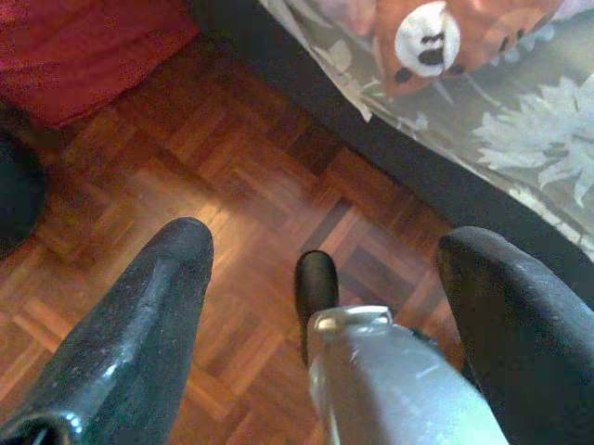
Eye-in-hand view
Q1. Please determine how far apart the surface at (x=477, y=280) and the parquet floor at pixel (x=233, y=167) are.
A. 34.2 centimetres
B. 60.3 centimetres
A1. B.

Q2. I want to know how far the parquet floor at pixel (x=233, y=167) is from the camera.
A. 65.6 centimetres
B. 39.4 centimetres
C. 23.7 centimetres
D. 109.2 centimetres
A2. A.

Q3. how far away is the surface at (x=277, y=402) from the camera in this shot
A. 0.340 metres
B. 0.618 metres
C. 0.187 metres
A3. B.

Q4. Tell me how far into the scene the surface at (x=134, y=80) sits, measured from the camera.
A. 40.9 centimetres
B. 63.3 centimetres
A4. B.

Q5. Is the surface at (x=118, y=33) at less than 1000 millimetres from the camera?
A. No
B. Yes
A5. B.

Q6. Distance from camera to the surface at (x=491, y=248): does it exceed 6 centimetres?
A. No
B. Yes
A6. B.

